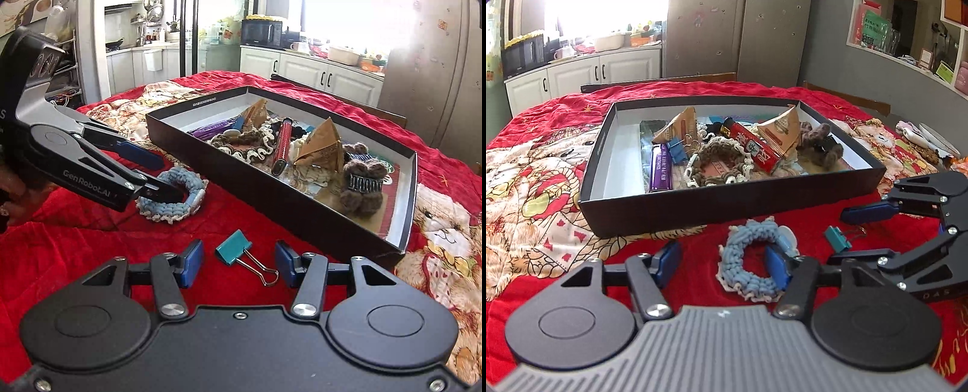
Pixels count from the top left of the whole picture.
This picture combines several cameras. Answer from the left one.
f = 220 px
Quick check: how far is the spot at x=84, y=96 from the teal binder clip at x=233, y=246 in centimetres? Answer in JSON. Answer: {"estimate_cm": 157.8}
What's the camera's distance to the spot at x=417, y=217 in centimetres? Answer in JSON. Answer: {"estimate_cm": 19.9}
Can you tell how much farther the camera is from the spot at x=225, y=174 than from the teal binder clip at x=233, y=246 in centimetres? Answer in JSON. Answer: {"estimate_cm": 4.4}
